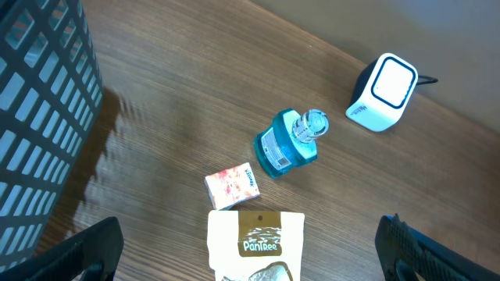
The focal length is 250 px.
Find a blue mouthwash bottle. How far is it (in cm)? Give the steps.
Location: (283, 144)
Edge pixels: (280, 111), (304, 164)
Span in the image = √((304 − 280)² + (164 − 111)²) = 58 px
True span ≈ 7.3 cm
Depth = focal length × true span / span in the image = 250 × 7.3 / 58 = 31.5 cm
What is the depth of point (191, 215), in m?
0.38
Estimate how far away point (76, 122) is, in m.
0.29
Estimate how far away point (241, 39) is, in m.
0.50
